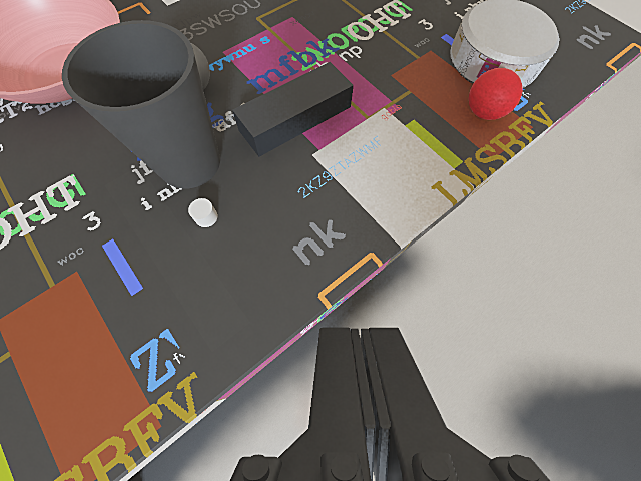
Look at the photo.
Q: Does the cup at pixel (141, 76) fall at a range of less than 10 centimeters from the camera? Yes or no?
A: No
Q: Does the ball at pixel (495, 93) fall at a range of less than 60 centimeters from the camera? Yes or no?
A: Yes
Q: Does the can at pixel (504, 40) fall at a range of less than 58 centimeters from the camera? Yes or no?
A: Yes
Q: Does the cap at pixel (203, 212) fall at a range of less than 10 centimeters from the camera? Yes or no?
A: No
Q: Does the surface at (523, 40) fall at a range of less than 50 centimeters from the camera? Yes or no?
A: Yes
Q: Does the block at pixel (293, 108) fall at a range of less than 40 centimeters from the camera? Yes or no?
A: Yes
